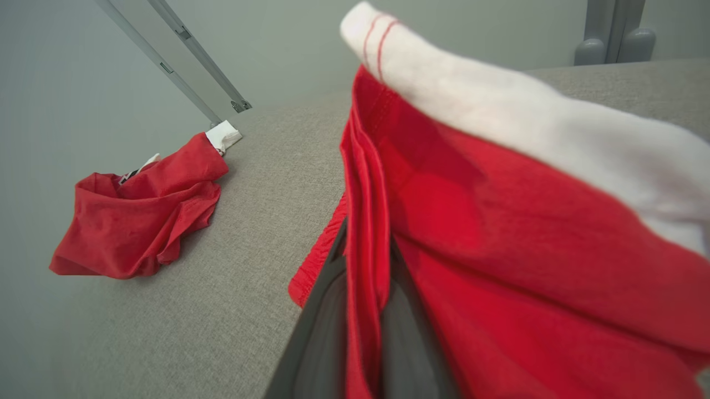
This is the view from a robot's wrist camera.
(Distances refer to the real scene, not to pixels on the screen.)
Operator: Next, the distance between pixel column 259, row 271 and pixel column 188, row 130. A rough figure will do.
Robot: 74 cm.
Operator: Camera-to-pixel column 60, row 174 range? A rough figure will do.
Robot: 57 cm.
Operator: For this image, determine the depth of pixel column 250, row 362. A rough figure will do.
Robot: 16 cm.
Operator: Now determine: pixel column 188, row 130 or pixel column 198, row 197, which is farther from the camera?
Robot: Pixel column 188, row 130.
